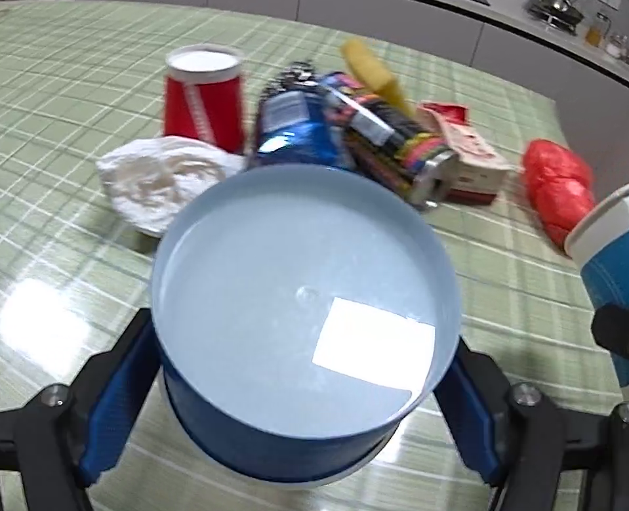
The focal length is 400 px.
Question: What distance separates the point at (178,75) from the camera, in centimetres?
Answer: About 22.1 cm

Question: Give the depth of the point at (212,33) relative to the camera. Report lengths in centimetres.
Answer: About 46.2 cm

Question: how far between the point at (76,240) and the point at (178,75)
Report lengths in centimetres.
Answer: About 12.2 cm

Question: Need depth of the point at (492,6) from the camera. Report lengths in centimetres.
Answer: About 130.9 cm

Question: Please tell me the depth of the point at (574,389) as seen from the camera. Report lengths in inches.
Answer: About 7.8 in

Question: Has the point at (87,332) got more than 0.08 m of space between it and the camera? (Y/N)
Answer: Y

